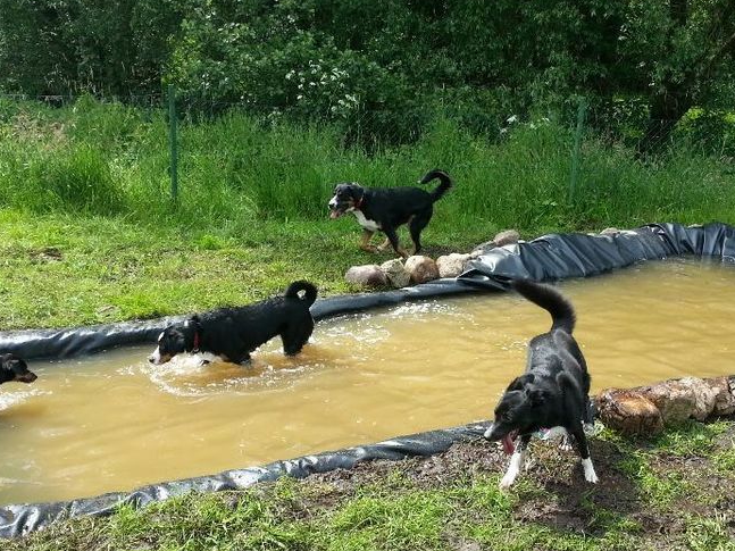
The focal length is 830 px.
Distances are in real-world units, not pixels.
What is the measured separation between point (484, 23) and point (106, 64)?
8676 millimetres

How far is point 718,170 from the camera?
12.5 metres

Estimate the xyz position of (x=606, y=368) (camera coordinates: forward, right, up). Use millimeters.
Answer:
(6543, 1905, -743)

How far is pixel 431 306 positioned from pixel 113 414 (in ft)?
10.9

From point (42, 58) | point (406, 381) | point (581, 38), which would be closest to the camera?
point (406, 381)

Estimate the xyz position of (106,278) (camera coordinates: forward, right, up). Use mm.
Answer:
(8174, -2502, -40)

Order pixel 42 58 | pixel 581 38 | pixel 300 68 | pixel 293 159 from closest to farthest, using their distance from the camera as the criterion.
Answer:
1. pixel 293 159
2. pixel 300 68
3. pixel 581 38
4. pixel 42 58

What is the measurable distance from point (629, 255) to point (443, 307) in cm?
297

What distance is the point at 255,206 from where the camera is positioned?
10.6 m

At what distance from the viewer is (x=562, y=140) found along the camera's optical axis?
11.8m

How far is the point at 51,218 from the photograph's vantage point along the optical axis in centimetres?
1010

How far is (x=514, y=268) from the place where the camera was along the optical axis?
8.75 m

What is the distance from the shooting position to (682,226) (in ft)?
33.8

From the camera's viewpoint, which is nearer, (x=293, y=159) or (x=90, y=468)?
(x=90, y=468)

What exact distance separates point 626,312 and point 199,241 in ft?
15.4

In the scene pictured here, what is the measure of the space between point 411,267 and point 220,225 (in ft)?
9.54

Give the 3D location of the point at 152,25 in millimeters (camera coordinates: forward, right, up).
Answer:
(17367, -4300, 5009)

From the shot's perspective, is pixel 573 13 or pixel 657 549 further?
pixel 573 13

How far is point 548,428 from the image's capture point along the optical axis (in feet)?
14.3

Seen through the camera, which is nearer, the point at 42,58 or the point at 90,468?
the point at 90,468

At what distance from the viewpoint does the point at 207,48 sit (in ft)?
48.0

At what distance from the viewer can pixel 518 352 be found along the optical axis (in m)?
6.82

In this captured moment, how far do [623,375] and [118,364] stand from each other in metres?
3.92
